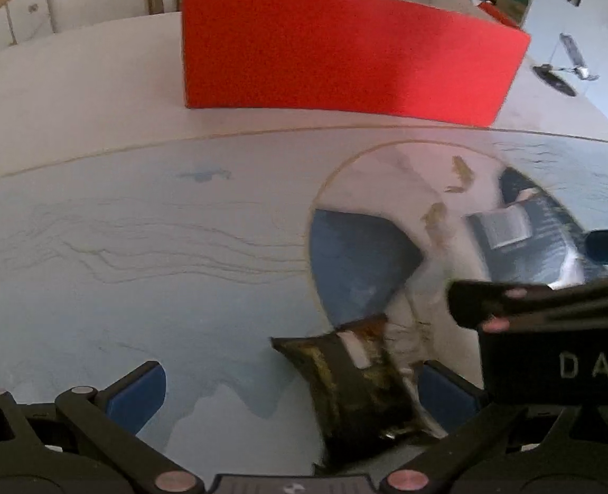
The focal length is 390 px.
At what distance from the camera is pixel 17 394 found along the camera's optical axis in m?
0.146

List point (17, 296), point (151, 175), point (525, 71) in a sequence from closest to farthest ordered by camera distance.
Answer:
point (17, 296) → point (151, 175) → point (525, 71)

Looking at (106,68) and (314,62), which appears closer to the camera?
(314,62)

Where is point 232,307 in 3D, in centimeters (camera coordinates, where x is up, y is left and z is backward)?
(-3.0, 3.6, -19.5)

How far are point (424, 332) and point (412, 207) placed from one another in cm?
9.2

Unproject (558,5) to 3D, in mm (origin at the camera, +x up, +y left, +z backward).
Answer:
(1483, -1538, -1683)

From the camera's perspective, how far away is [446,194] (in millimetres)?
270

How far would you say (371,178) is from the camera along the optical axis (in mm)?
269

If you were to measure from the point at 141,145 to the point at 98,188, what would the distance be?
0.050m

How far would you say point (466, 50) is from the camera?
27.1cm

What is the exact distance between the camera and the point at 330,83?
29.4 cm

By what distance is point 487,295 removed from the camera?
121 millimetres

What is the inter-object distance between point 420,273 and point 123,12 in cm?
112.8

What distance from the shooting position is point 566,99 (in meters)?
0.461

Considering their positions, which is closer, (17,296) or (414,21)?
(17,296)

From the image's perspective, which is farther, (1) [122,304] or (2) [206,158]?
(2) [206,158]

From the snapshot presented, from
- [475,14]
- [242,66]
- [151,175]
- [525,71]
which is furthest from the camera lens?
[525,71]

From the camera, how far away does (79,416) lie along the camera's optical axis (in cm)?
7.4

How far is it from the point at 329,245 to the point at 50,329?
0.531ft

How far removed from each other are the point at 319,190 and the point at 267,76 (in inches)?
4.15

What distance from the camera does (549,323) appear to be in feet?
0.222

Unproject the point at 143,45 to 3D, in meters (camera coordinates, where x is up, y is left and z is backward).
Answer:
(0.227, 0.176, -0.373)

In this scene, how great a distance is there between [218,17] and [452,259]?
0.713ft
